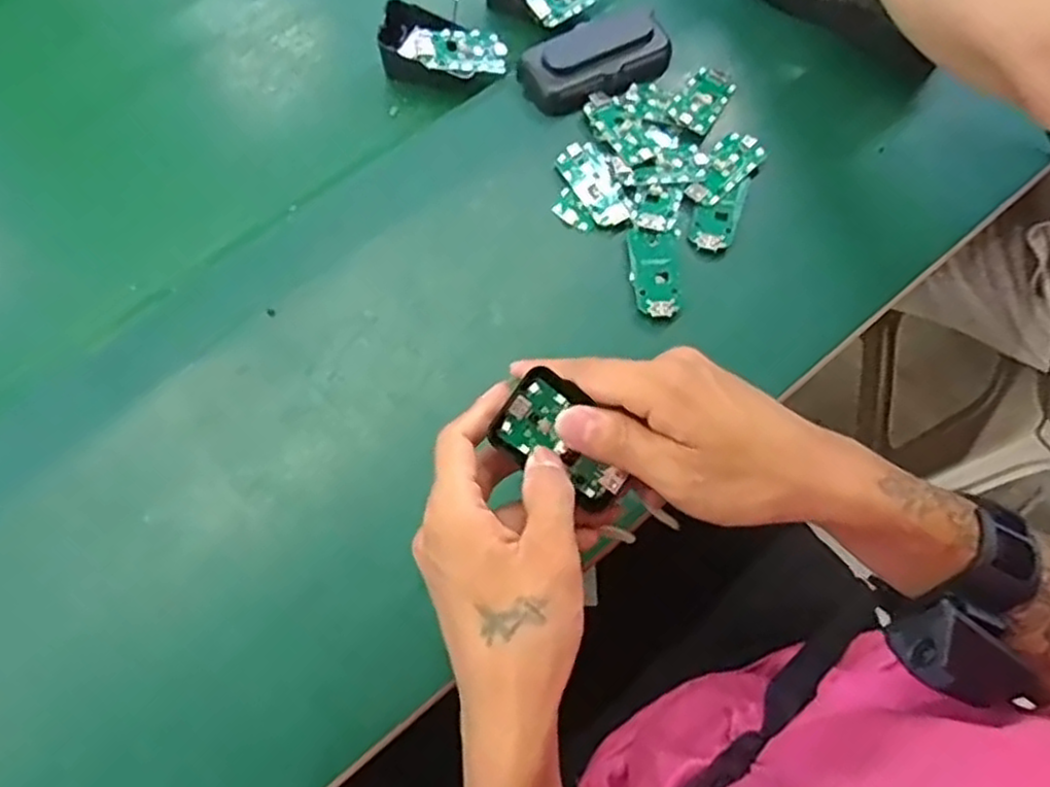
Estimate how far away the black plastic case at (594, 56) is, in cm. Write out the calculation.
Endpoints: (522, 89), (665, 32)
Actual size ~ 10.8 cm
Size in pixels = sqrt((665 - 522)**2 + (89 - 32)**2) = 154 px
Focal length ~ 740 px
Depth = focal length * actual size / size in pixels = 740 * 10.8 / 154 = 51.9 cm
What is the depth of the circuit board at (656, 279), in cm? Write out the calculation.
Endpoints: (650, 231), (655, 319)
Actual size ~ 5.7 cm
Size in pixels = sqrt((655 - 650)**2 + (319 - 231)**2) = 88 px
Depth = focal length * actual size / size in pixels = 740 * 5.7 / 88 = 47.9 cm
